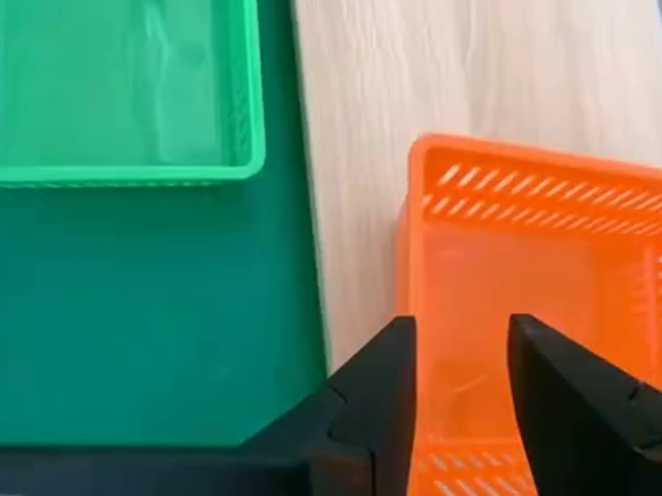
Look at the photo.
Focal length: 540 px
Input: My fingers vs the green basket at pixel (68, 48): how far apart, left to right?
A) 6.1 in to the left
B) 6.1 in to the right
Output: A
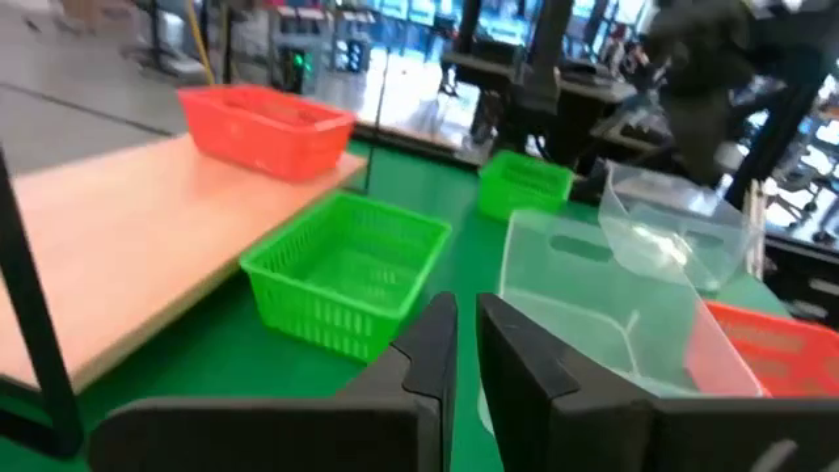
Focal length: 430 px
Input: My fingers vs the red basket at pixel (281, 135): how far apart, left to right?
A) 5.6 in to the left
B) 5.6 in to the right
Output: A
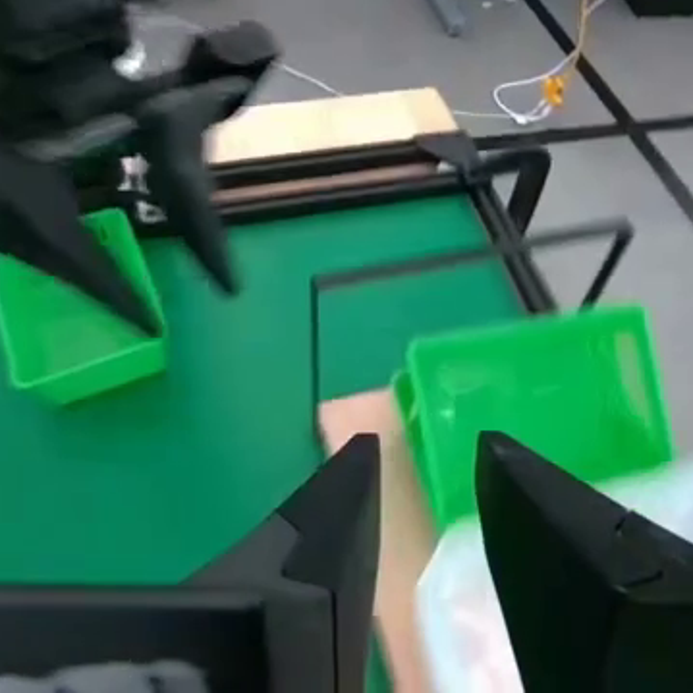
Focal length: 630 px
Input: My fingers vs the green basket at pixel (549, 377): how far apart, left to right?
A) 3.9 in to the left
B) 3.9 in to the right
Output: B
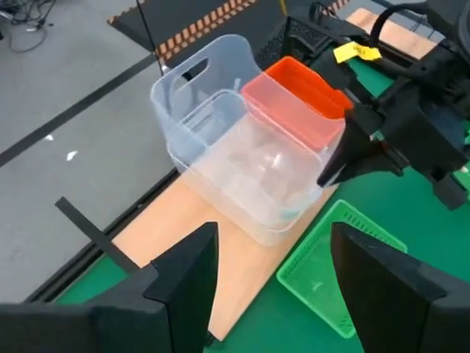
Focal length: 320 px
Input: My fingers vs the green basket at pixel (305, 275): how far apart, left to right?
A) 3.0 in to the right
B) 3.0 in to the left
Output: A
